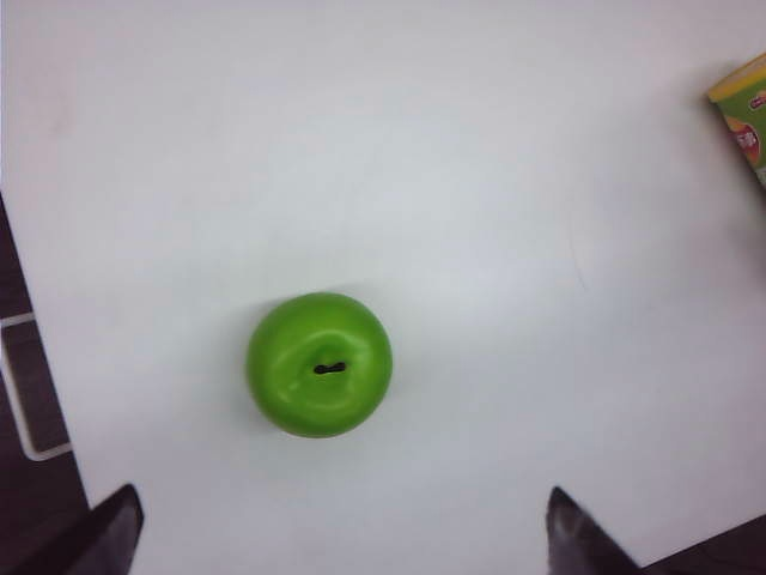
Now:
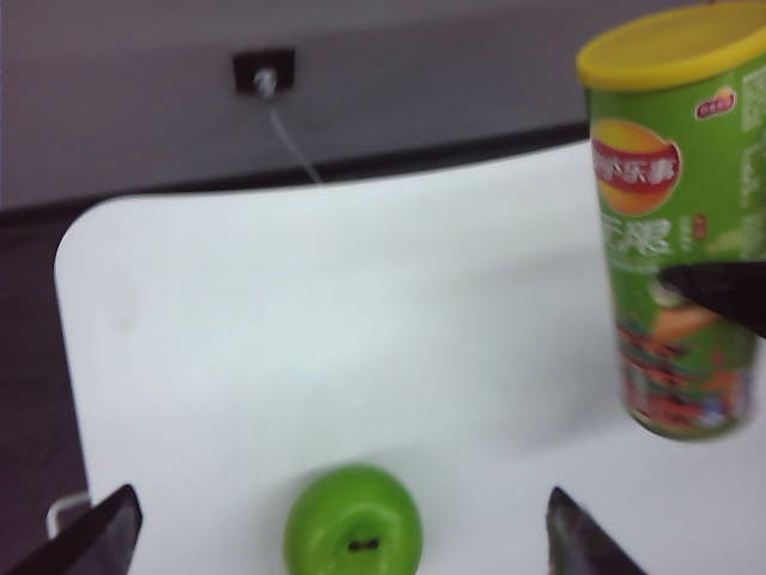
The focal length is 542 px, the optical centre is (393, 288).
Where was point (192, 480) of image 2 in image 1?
[145, 303]
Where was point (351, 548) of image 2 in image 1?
[316, 370]
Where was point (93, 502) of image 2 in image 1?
[37, 321]
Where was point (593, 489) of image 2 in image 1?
[565, 328]
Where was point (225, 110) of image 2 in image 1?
out of view
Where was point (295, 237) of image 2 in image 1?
[253, 35]
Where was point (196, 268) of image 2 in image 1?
[136, 65]
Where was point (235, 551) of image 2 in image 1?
[195, 375]
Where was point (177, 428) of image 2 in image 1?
[125, 248]
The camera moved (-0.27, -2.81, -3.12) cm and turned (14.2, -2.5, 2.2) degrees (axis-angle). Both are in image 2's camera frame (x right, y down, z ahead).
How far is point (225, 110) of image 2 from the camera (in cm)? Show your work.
Match in image 1: out of view, so can't triangulate
Depth ≈ 83.6 cm
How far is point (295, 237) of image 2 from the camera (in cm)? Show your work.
Match in image 1: (253, 35)
Lens distortion: small
Without the rotation = (253, 35) rotated by (-14.2, 2.5, -2.2) degrees = (281, 191)
Shift in y = 191 - 237 = -46 px
Pixels from centre = 191 - 288 = -97 px
Depth = (focal length * move down - pixels from centre * move ahead) / shift = (542 * (-2.81) - (-97) * (-3.12)) / (-46) = (-1523.02 - 302.64) / (-46) = -1825.66 / (-46) = 39.7 cm
